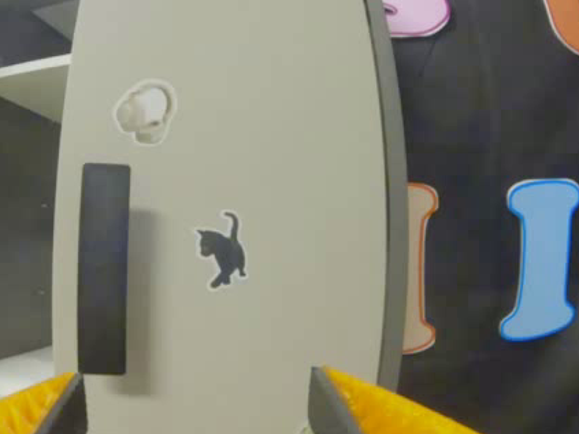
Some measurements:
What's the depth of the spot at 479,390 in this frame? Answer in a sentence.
Its depth is about 28.1 inches.

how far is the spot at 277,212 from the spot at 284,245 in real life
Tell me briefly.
Just about 1.1 inches.

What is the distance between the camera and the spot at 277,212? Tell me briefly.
Estimated at 13.1 inches.

